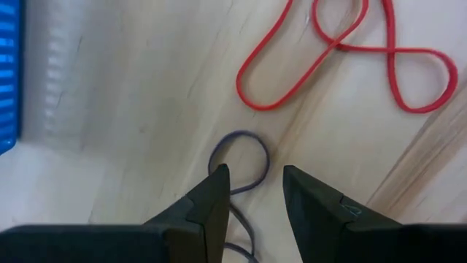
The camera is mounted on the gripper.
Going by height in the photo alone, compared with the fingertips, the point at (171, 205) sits lower.
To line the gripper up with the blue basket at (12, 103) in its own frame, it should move 12.0 centimeters to the left and 3.0 centimeters up.
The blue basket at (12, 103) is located 12.5 centimeters from the end effector's fingertips.
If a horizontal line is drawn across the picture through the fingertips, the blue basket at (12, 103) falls above it.
